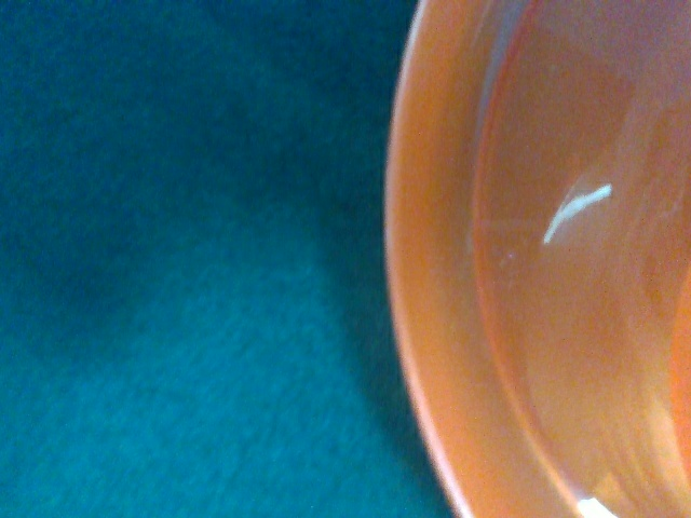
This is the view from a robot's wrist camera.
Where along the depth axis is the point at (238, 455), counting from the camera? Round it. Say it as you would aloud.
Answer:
Eleven centimetres
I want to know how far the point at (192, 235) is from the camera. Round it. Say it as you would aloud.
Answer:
Eleven centimetres
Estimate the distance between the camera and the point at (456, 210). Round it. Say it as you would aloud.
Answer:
Eleven centimetres
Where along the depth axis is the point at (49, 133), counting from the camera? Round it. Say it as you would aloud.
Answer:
Eleven centimetres
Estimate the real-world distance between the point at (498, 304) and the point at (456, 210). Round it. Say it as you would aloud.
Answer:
Two centimetres
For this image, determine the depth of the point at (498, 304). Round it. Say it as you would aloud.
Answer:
Eleven centimetres
